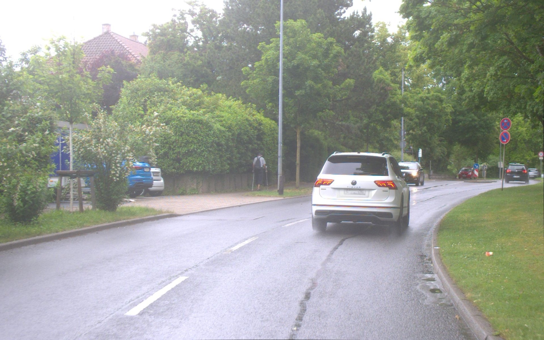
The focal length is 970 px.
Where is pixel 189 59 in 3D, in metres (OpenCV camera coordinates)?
(-4.36, -5.79, 52.64)

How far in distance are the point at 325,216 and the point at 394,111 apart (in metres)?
42.8

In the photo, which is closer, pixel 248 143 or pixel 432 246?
pixel 432 246

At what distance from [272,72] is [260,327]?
1323 inches

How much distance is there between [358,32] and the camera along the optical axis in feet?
163

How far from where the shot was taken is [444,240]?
17.7 meters

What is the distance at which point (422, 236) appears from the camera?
19.4 meters

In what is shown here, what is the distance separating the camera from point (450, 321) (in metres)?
9.31

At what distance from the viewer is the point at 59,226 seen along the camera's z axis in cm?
1830

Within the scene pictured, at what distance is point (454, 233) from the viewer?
18.5 m

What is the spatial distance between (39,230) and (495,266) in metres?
8.31

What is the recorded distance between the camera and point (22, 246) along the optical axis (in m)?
15.3

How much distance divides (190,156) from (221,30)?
1880 centimetres

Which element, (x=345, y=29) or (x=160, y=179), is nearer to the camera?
(x=160, y=179)

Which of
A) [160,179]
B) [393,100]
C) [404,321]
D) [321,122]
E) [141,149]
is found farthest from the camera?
[393,100]

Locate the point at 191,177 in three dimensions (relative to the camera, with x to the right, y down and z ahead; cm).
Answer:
(-305, 41, 3781)

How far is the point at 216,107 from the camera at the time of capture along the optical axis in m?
40.3

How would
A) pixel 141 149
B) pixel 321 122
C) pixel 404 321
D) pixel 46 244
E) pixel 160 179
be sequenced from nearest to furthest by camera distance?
pixel 404 321 < pixel 46 244 < pixel 141 149 < pixel 160 179 < pixel 321 122

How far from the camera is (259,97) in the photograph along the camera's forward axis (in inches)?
1874

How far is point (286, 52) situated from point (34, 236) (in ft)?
84.9

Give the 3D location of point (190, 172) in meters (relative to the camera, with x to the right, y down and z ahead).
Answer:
(-3.08, 0.21, 37.65)

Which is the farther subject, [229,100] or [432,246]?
[229,100]

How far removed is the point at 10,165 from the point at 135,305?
19.9ft
